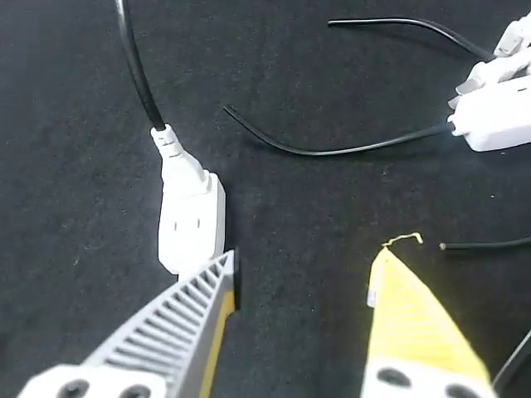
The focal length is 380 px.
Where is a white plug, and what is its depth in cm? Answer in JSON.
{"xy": [192, 211], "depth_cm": 18.2}
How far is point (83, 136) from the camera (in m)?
0.251
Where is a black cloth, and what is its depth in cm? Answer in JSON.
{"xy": [310, 220], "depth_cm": 19.3}
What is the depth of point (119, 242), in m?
0.206
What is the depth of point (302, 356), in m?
0.162
